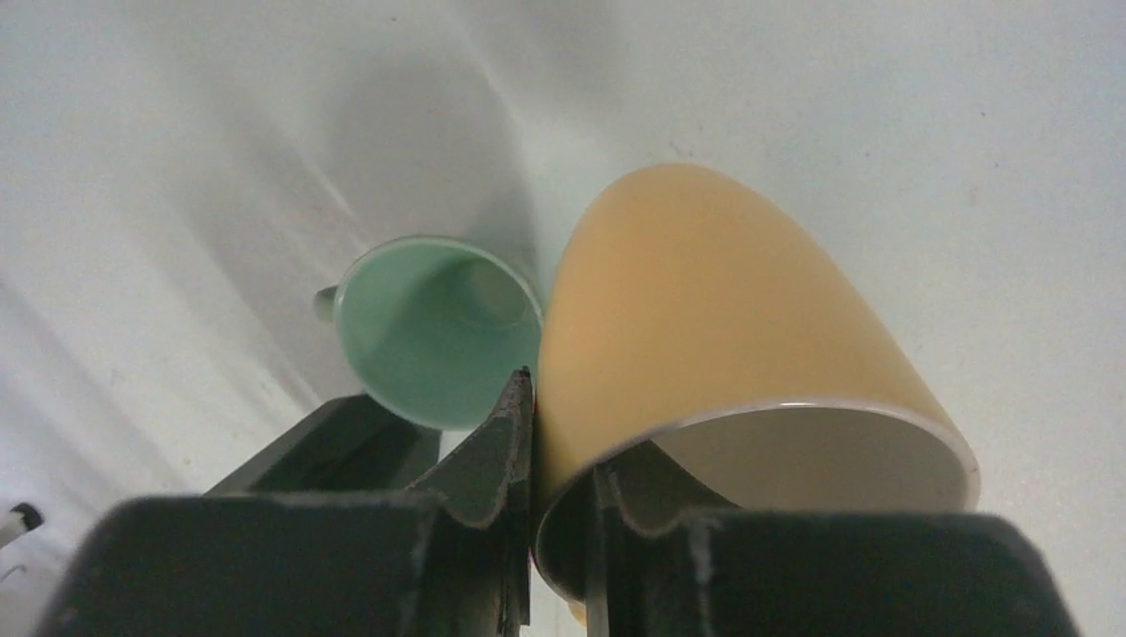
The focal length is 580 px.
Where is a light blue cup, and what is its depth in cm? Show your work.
Location: (432, 305)
Edges: (364, 386), (510, 267)
Apparent size = sqrt((510 - 364)^2 + (386 - 267)^2) = 188 px
Real size: about 8.7 cm
Distance = focal length * real size / apparent size = 580 * 8.7 / 188 = 26.8 cm
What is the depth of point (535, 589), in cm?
36.4
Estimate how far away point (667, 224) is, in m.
0.12
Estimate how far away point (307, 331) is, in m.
0.33
